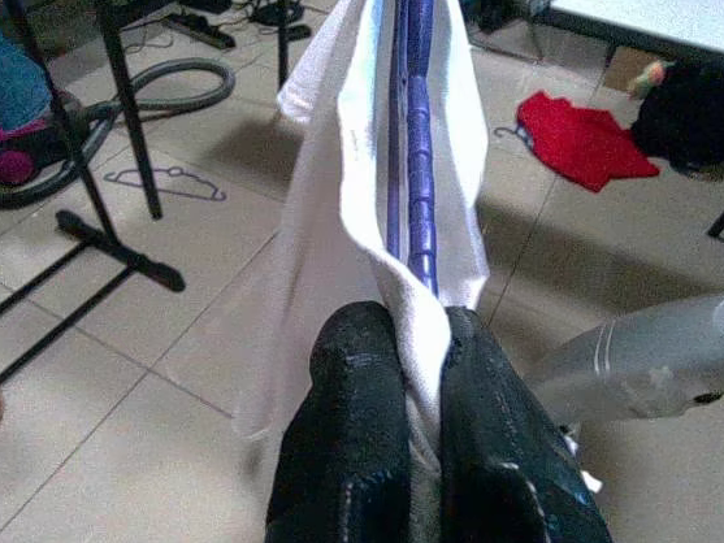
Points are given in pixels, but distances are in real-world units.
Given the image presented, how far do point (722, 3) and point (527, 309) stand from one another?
0.713 m

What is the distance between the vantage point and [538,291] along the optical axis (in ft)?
4.081

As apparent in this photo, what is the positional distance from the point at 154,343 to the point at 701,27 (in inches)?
40.12

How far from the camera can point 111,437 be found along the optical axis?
93.7 cm

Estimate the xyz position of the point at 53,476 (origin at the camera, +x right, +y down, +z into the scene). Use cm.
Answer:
(-53.0, 35.3, 88.9)

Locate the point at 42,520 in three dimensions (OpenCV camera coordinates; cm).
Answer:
(-52.6, 41.0, 84.8)

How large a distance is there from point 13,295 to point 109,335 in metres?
0.231

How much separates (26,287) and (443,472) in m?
1.263

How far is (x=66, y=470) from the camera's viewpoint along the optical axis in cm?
89.6

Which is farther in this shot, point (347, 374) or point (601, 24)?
point (601, 24)

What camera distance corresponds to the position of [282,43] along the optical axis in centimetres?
147.2

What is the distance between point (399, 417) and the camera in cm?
6.2

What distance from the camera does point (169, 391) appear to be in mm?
999

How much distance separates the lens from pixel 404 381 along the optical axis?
2.73 inches

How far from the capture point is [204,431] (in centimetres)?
95.9

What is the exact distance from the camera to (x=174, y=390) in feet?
3.283

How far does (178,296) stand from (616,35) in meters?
0.931

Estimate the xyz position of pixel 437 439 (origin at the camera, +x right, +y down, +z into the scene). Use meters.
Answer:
(0.010, 0.021, 0.066)

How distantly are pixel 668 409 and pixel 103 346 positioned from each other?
97.9cm

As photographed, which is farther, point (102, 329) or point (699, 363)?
point (102, 329)

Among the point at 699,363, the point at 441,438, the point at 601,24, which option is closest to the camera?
the point at 441,438

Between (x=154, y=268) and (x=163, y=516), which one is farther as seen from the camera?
(x=154, y=268)

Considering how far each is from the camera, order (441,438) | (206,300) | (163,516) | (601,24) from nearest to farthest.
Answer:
(441,438)
(601,24)
(163,516)
(206,300)
